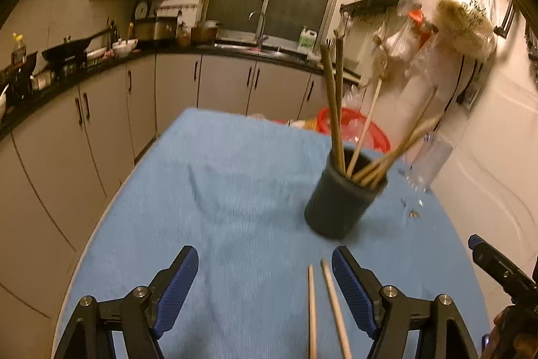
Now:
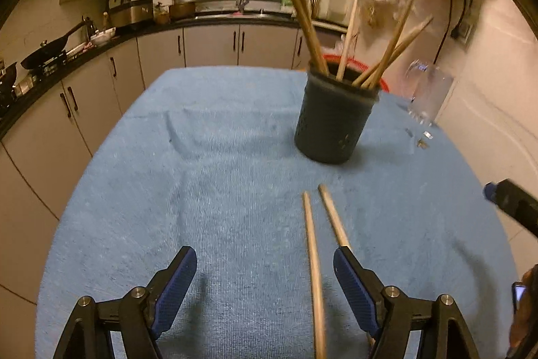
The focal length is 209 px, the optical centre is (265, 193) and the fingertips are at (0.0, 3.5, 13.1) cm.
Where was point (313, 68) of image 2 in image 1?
[333, 160]
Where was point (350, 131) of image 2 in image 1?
[352, 216]
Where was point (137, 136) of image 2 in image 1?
[162, 186]
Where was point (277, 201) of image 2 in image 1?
[287, 271]
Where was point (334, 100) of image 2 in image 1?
[343, 191]
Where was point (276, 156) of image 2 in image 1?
[288, 229]
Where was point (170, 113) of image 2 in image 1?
[192, 166]
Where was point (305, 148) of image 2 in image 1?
[313, 223]
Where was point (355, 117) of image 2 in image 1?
[358, 206]
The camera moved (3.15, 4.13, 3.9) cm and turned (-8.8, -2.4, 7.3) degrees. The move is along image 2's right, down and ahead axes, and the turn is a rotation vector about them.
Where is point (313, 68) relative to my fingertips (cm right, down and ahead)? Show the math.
Match in image 1: (333, 160)
Lens distortion: too large to triangulate
Depth by eye ≈ 17.0 cm
Right of the camera ≈ 4.5 cm
Down from the camera ≈ -11.9 cm
From the fingertips = (right, down, depth) − fingertips = (4.5, -11.9, 17.0) − (0.0, 3.5, 13.1) = (4.5, -15.4, 3.9) cm
Between the fingers? no
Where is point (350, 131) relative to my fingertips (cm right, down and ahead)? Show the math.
Match in image 1: (352, 216)
Lens distortion: too large to triangulate
Depth by eye ≈ 19.6 cm
Right of the camera ≈ 8.7 cm
Down from the camera ≈ -6.3 cm
From the fingertips = (right, down, depth) − fingertips = (8.7, -6.3, 19.6) − (0.0, 3.5, 13.1) = (8.7, -9.8, 6.5) cm
Between the fingers? no
